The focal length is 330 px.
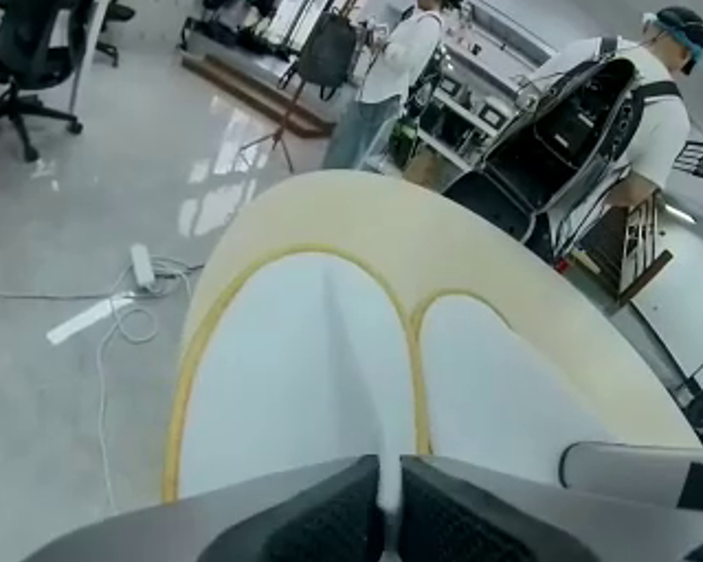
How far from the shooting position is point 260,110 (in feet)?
10.77

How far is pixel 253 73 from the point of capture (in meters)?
3.60

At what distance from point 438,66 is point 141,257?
201.5cm

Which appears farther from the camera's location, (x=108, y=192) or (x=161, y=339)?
(x=108, y=192)

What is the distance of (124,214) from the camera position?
1.28 m

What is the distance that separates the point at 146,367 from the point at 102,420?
0.655ft

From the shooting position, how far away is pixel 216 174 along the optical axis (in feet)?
6.24

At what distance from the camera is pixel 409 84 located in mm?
1936

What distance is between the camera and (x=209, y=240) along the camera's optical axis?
4.692 feet

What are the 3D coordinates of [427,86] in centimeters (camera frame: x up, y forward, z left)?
(131.1, 201.8, -48.2)

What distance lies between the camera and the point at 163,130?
6.611 ft

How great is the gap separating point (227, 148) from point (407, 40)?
1403mm

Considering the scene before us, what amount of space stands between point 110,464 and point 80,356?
1.058 ft

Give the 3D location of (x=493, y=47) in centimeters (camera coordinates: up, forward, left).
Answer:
(231.7, 270.3, -132.4)

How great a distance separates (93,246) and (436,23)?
2.11m

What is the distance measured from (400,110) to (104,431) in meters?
2.27

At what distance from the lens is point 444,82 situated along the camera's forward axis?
2815 mm

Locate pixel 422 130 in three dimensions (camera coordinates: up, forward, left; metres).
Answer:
(1.466, 3.019, -0.667)

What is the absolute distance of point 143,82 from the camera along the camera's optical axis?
246.6cm
